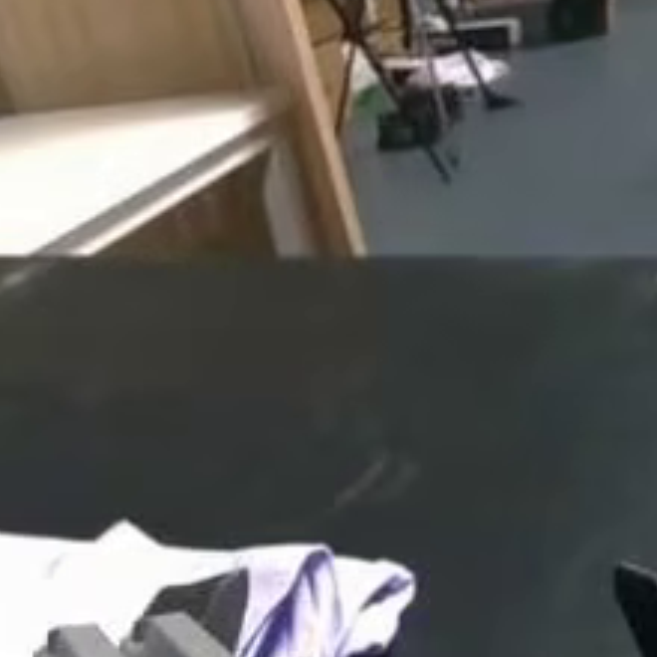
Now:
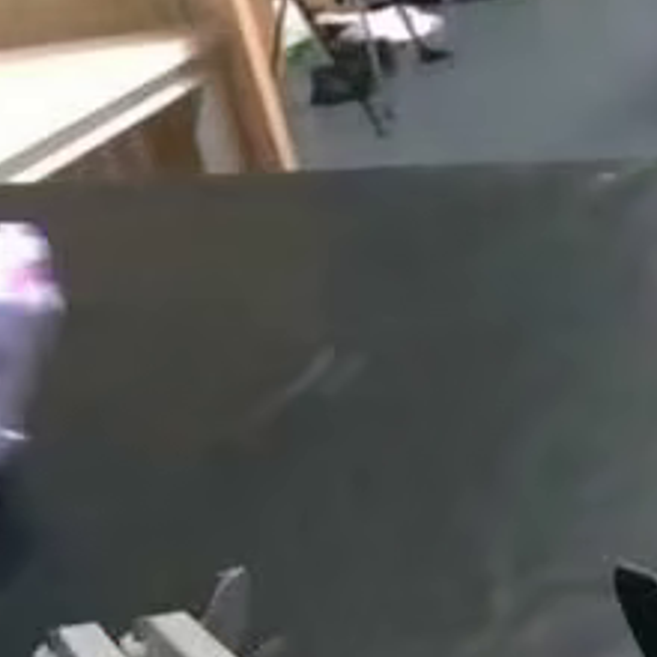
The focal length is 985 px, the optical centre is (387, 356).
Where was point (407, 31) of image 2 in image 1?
[473, 77]
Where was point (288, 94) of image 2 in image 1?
[353, 147]
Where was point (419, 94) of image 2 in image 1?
[484, 142]
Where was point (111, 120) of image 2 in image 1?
[182, 185]
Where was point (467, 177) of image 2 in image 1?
[524, 271]
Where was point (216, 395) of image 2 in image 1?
[274, 497]
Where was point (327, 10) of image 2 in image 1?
[394, 55]
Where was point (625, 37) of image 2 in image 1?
out of view
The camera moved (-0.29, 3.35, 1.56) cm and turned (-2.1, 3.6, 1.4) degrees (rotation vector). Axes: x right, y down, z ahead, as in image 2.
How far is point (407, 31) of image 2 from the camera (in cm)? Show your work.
In image 1: (473, 77)
Lens distortion: small
With the camera's turn undone = (473, 77) rotated by (2.1, -3.6, -1.4) degrees = (404, 37)
Disparity in y = 37 - 31 = 6 px, too small to triangulate
Depth by eye ≈ 423.7 cm
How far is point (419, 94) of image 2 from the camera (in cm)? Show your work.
In image 1: (484, 142)
Lens distortion: small
With the camera's turn undone = (484, 142) rotated by (2.1, -3.6, -1.4) degrees = (417, 103)
Disparity in y = 103 - 94 = 9 px, too small to triangulate
Depth by eye ≈ 372.5 cm
